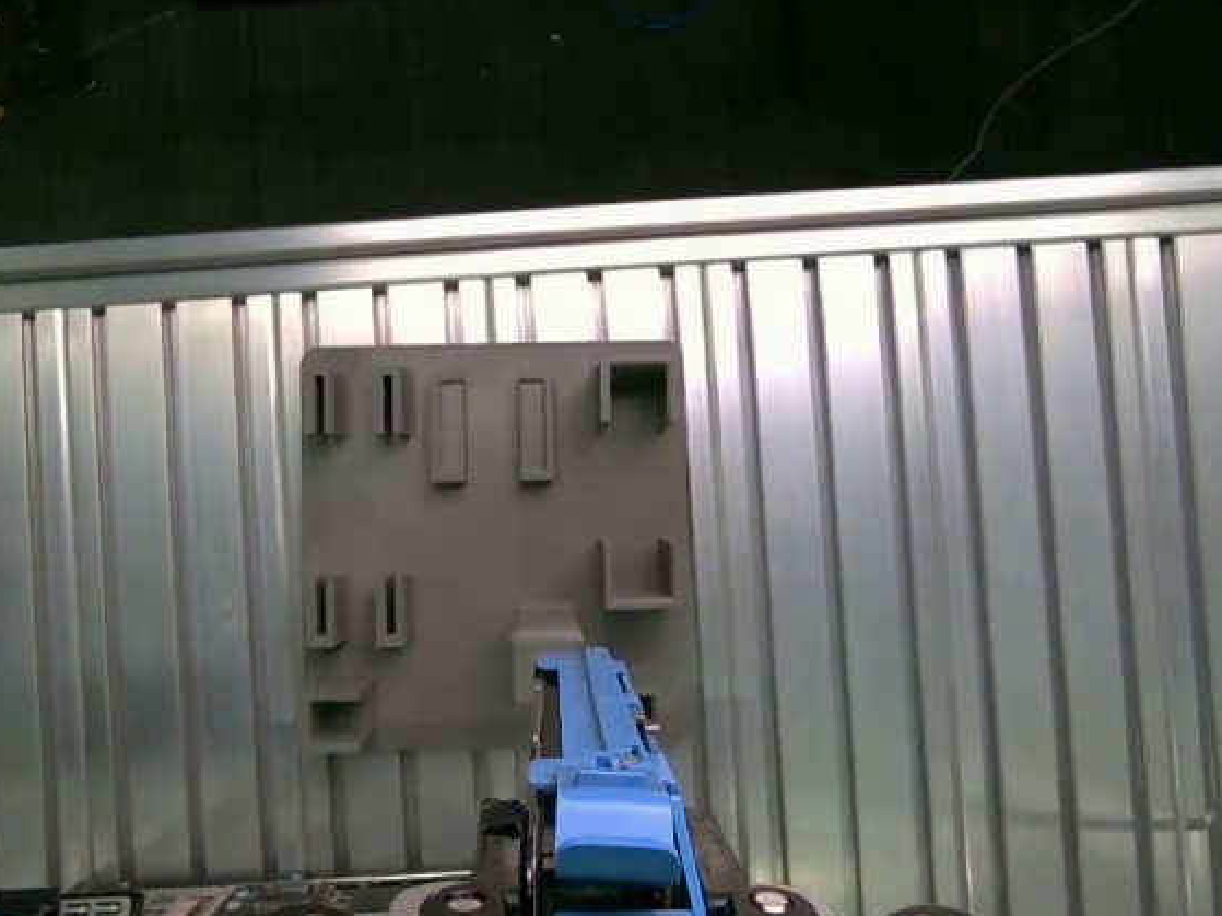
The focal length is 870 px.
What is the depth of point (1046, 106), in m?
1.300
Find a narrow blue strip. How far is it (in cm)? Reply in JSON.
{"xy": [604, 816], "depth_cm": 12.4}
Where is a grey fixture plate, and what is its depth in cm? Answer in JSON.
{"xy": [492, 532], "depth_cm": 46.2}
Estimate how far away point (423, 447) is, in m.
0.462
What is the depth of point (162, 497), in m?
0.474
